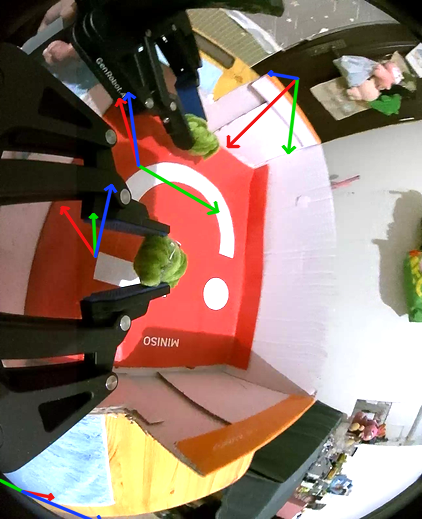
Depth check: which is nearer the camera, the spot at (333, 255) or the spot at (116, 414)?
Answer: The spot at (116, 414)
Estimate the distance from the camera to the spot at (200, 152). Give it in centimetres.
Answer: About 16.1 cm
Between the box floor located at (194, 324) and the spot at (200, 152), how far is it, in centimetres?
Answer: About 16.0 cm
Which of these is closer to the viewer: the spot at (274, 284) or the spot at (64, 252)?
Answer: The spot at (64, 252)
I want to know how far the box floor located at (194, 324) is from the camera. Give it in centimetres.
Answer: About 18.2 cm
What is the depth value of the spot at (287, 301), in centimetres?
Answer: About 18.3 cm
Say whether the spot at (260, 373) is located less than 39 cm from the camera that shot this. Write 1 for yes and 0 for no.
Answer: 1
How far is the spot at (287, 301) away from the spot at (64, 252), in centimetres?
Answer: About 19.6 cm
